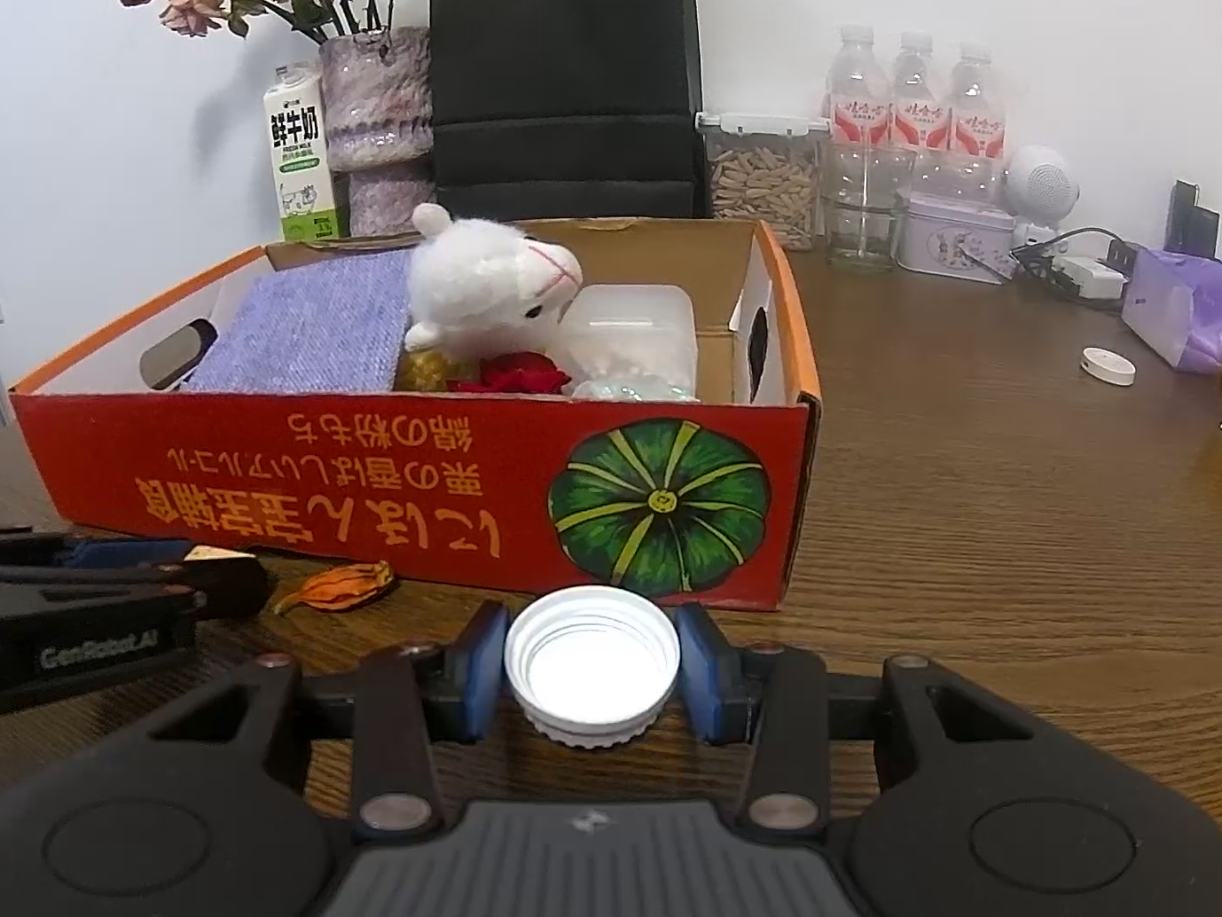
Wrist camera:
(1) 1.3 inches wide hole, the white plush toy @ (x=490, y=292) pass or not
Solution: No.
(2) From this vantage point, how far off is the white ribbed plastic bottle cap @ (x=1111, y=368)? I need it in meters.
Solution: Its depth is about 0.322 meters.
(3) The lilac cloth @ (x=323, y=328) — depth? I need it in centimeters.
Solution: The depth is 27.6 centimeters.
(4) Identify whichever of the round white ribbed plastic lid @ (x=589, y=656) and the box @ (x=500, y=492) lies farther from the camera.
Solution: The box is further.
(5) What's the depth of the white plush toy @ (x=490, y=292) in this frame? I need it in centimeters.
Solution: Around 22.0 centimeters.
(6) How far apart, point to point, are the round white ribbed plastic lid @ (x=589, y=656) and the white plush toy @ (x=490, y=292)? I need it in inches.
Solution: About 5.3 inches, straight-line.
